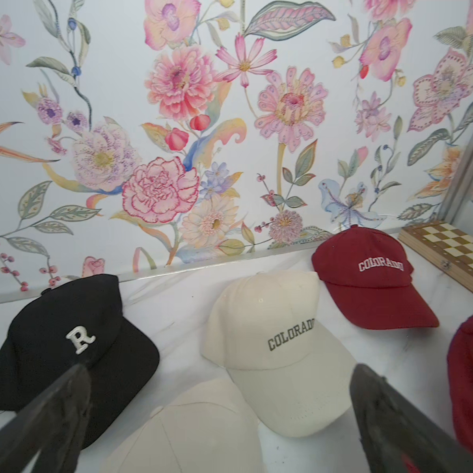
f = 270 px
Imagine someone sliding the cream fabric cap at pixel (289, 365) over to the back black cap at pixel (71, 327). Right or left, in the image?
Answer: left
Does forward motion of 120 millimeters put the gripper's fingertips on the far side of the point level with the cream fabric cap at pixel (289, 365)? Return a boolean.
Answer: false
